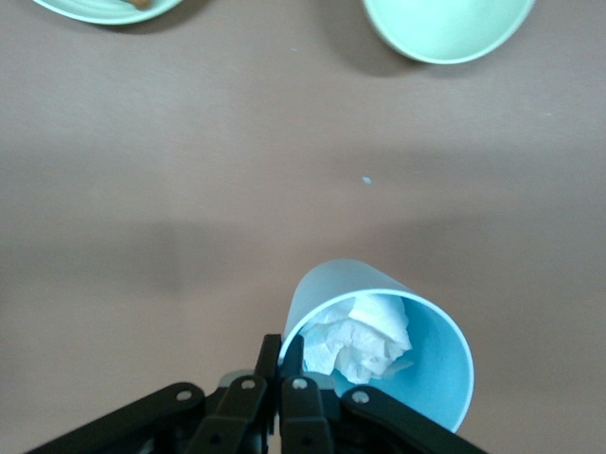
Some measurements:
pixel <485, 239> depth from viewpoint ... 37.9 centimetres
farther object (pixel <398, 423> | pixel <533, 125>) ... pixel <533, 125>
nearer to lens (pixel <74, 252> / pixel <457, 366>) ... pixel <457, 366>
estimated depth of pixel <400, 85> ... 33.3 centimetres
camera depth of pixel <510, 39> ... 32.8 centimetres
